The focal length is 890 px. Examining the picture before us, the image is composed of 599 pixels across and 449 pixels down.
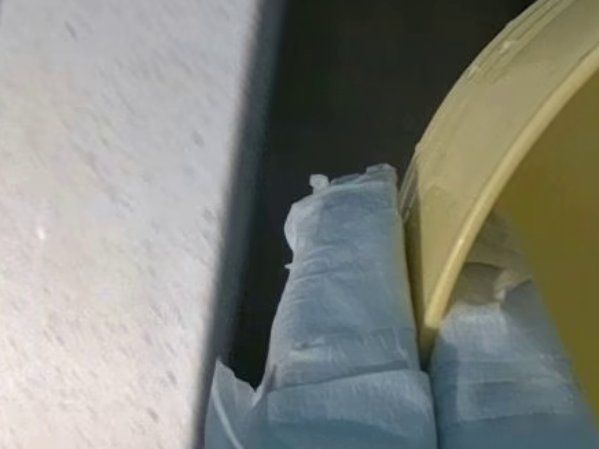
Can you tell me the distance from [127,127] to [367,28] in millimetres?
112

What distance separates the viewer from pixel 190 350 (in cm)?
34.1

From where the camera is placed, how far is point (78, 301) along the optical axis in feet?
1.214

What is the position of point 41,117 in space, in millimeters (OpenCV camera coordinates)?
(-109, -45, 382)

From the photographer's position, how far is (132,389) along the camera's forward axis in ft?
1.167

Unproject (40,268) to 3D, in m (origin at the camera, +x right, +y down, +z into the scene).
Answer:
(-0.110, 0.019, 0.383)

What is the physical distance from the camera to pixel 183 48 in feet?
1.126

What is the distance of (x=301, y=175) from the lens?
1.199 feet

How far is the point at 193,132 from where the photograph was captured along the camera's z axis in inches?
13.44

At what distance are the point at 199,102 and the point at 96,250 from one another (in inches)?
3.01

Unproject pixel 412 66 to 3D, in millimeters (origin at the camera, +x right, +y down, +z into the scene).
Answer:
(53, -73, 418)

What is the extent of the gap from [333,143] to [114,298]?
0.111 metres

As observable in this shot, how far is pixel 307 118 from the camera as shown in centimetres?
36.3

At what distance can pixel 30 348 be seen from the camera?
386 millimetres

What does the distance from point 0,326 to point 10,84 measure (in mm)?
106

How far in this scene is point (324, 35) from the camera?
36.3 cm

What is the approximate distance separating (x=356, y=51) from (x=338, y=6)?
22mm
